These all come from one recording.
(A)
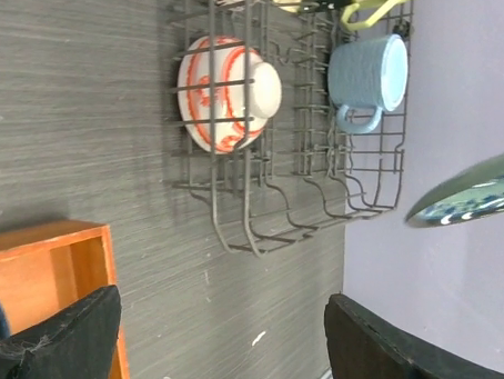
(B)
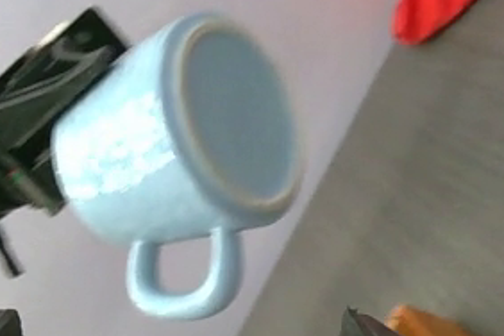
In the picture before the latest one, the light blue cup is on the right.
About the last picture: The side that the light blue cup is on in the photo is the left.
